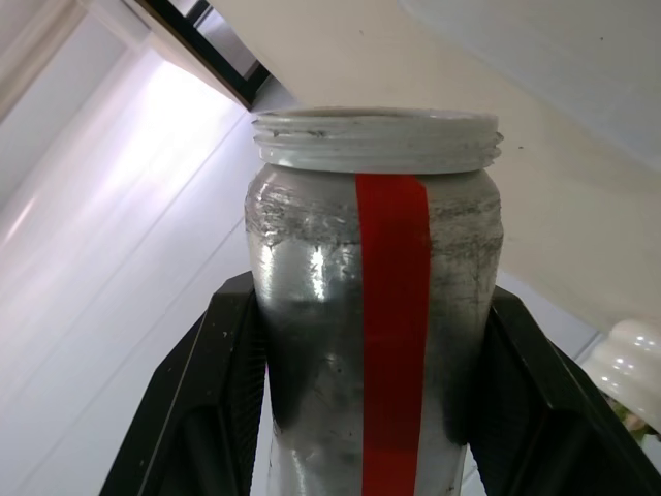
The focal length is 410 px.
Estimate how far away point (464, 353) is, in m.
0.069
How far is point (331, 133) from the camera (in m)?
0.062
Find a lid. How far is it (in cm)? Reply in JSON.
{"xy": [332, 140], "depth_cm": 6.2}
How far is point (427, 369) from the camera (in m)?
0.066
